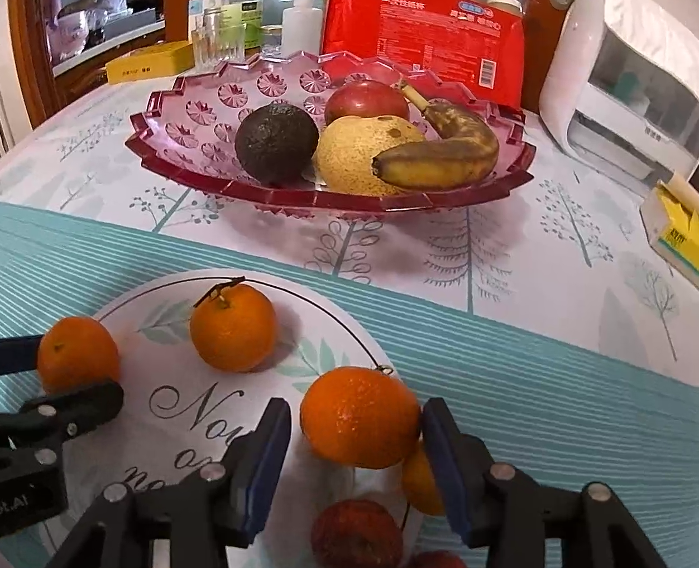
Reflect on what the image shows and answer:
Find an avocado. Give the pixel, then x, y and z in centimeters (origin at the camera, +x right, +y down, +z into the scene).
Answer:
(276, 142), at (-4.7, -9.2, 20.4)

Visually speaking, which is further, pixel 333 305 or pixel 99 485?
pixel 333 305

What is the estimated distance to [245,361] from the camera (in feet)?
0.450

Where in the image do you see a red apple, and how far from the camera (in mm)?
(366, 101), 228 mm

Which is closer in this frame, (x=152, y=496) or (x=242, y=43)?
(x=152, y=496)

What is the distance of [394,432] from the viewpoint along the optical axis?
0.101 metres

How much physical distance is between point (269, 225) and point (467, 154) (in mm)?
129

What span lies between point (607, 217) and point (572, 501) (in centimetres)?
35.9

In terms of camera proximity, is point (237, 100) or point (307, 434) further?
point (237, 100)

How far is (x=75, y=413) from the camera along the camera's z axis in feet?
0.296

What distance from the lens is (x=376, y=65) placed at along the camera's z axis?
0.297 metres

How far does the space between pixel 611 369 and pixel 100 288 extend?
1.095ft

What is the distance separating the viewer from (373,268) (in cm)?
20.2

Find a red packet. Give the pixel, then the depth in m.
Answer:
(427, 53), 0.363 m

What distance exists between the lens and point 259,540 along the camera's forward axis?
10.4cm

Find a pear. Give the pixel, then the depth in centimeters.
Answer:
(359, 153), 18.1 centimeters

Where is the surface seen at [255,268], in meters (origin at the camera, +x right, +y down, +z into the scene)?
(-0.054, -0.010, 0.193)

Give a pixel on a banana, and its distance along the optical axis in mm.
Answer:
(445, 153), 158 mm

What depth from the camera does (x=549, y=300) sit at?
20.3cm

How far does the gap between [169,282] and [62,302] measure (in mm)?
81

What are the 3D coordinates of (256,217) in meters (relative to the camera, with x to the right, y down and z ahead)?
(-0.062, -0.045, 0.220)

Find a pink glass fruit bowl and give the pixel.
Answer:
[175, 139]

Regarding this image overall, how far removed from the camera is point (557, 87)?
369mm
